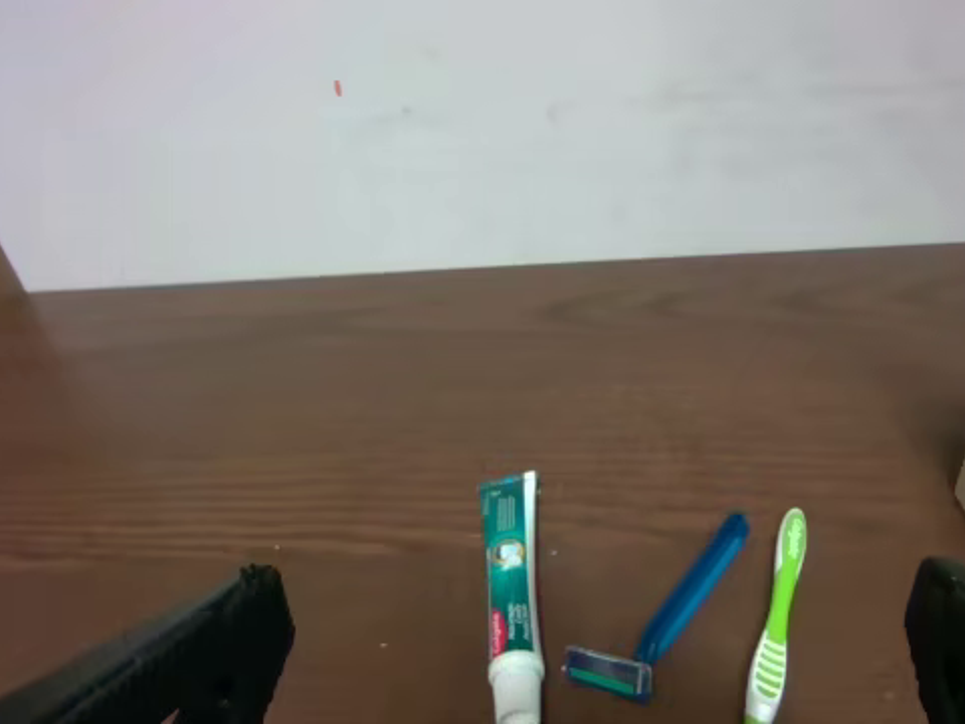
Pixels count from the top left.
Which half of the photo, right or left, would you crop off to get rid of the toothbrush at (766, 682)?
right

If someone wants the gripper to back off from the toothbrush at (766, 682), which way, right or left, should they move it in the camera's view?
left

